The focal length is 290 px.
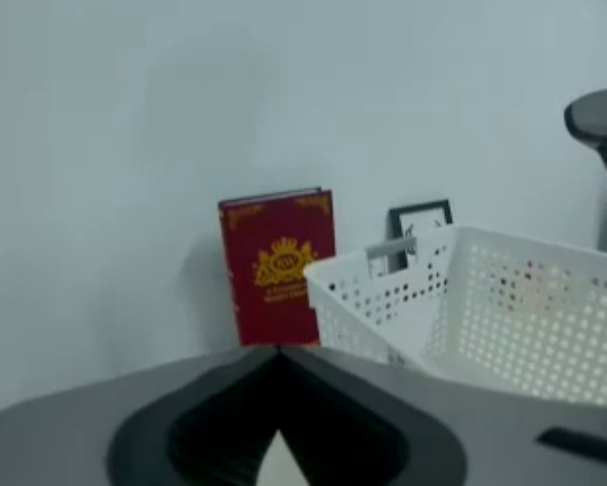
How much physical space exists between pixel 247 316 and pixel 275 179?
0.242 meters

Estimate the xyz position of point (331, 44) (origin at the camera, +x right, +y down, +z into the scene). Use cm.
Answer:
(6.2, -37.3, 48.5)

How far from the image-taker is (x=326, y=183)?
0.552 m

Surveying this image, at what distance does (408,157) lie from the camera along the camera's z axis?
59.3cm

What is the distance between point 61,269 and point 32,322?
13.9cm

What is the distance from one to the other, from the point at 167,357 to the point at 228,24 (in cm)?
63.6

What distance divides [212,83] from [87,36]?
23.5cm

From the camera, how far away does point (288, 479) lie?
0.296 m

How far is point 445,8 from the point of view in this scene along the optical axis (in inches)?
21.24

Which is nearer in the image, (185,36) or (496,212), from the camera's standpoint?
(185,36)

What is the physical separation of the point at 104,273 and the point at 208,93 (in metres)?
0.367

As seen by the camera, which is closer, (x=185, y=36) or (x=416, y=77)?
(x=185, y=36)

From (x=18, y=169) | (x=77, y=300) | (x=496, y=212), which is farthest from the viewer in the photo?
(x=496, y=212)

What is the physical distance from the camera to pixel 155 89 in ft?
1.331

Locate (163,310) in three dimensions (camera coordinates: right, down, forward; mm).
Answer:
(-258, 132, 516)

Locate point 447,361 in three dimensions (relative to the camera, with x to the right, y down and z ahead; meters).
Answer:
(0.220, 0.183, 0.427)

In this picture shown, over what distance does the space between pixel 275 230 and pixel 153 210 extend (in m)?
0.214

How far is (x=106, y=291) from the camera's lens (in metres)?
0.467

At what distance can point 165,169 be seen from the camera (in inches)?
17.60

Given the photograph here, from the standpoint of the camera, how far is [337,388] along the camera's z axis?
0.266ft

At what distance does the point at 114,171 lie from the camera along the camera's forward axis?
1.370 ft

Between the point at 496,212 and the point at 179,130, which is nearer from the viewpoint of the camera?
the point at 179,130

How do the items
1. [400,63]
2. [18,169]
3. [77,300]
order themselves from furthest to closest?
[400,63] > [77,300] > [18,169]
